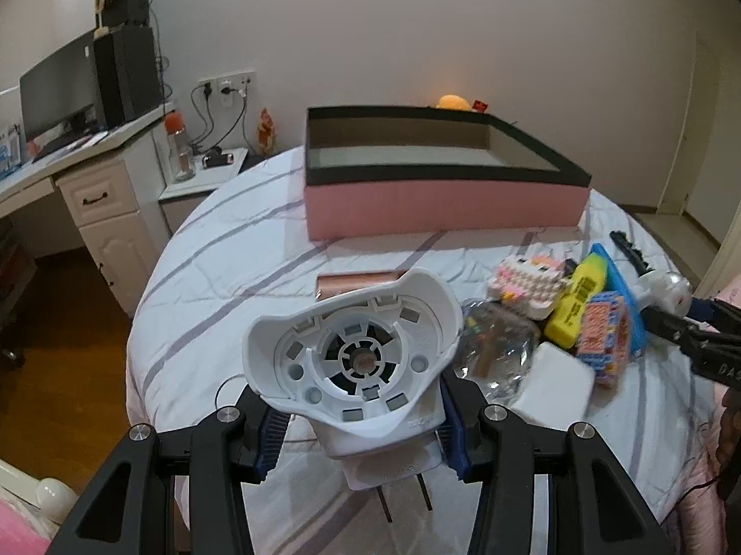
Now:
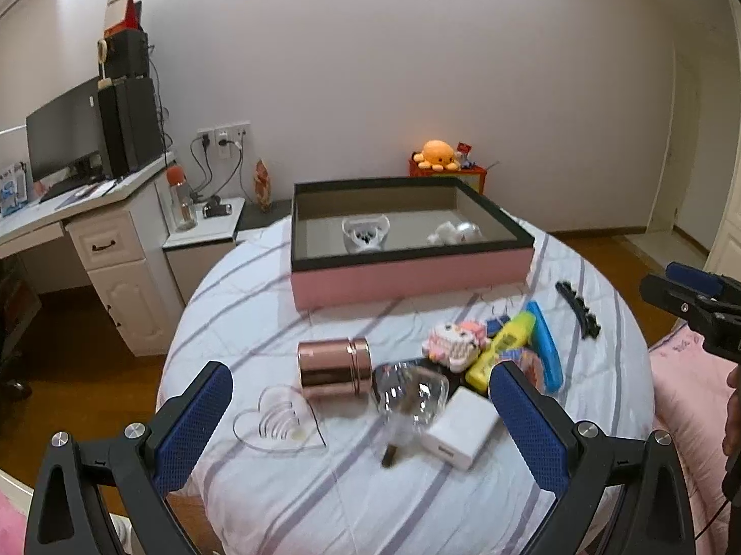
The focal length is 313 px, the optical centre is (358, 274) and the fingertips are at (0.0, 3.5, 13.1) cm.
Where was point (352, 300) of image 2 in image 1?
[381, 230]
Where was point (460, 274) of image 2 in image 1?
[509, 208]
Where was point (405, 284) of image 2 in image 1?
[447, 214]
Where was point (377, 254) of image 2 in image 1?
[417, 167]
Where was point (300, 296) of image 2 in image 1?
[316, 221]
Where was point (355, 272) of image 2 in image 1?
[388, 190]
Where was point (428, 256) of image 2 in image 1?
[475, 179]
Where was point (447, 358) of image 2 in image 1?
[527, 300]
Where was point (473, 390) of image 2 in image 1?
[557, 346]
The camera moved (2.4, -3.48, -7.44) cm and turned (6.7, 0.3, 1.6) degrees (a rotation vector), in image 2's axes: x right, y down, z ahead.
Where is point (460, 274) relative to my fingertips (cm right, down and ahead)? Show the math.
In image 1: (509, 208)
Lens distortion: too large to triangulate
Depth by eye ≈ 33.2 cm
Right of the camera ≈ 11.2 cm
Down from the camera ≈ 0.1 cm
From the fingertips = (right, down, depth) - fingertips = (11.2, 0.1, 33.2) - (0.0, 3.5, 13.1) = (11.2, -3.4, 20.1) cm
Between the fingers? no
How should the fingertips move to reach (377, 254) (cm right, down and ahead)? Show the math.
In image 1: (417, 167)
Lens distortion: too large to triangulate
Depth by eye ≈ 30.2 cm
Right of the camera = (x - centre x) * depth / focal length = (377 - 358) * 30.2 / 313 = 1.8 cm
Down from the camera = (y - centre y) * depth / focal length = (254 - 274) * 30.2 / 313 = -1.9 cm
From the fingertips = (right, down, depth) - fingertips = (1.8, -1.9, 30.2) - (0.0, 3.5, 13.1) = (1.8, -5.4, 17.1) cm
Between the fingers? no
